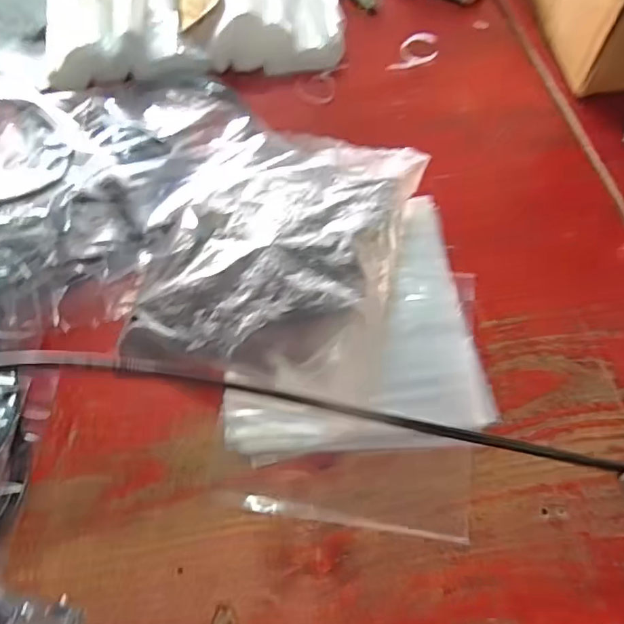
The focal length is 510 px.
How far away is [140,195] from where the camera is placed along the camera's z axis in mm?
612

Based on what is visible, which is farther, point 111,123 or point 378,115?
point 378,115

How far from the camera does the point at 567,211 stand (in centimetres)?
66.2

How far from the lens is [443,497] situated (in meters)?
0.489

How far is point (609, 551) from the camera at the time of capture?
471 mm

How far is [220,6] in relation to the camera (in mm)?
762

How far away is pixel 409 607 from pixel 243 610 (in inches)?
5.80

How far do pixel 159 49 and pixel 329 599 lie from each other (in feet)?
2.526

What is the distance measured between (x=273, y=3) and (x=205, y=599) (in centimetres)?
78.2

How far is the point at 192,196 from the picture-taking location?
24.62 inches

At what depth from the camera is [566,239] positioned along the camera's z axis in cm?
65.1

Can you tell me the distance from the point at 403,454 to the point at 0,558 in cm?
39.1

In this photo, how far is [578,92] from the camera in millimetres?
777

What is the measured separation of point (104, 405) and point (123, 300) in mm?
127

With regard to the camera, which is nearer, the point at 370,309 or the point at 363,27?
the point at 370,309

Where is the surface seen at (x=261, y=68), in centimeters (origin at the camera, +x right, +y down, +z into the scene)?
(-7.8, -35.2, 78.4)

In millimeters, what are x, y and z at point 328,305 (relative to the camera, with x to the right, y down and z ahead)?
(14, -4, 509)

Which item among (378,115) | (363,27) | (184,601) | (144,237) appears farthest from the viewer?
(363,27)

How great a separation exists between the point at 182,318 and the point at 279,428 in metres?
0.153

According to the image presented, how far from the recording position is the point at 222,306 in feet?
1.729

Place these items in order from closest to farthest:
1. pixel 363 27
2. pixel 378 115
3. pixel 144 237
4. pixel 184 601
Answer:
pixel 184 601 → pixel 144 237 → pixel 378 115 → pixel 363 27

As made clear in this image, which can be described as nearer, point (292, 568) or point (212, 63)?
point (292, 568)

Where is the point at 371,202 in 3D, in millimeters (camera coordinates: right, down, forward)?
(64, -120, 599)
